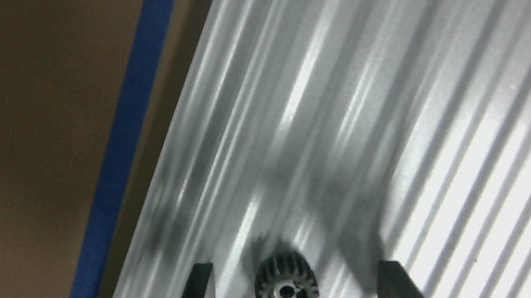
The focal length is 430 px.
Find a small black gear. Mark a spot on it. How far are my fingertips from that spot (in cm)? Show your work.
Where the fingertips would meet: pixel (295, 284), depth ≈ 16.0 cm
Small black gear: pixel (286, 290), depth ≈ 15.1 cm
Ahead = object depth − fingertip depth = 15.1 − 16.0 = -0.9 cm
Right of the fingertips ≈ -0.4 cm
Down from the fingertips ≈ -0.2 cm
Distance = √(ahead² + right² + down²) = √((-0.9)² + (-0.4)² + (-0.2)²) = 1.0 cm
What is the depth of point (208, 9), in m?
0.143
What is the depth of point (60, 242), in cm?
15.9
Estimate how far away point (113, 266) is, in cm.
16.0
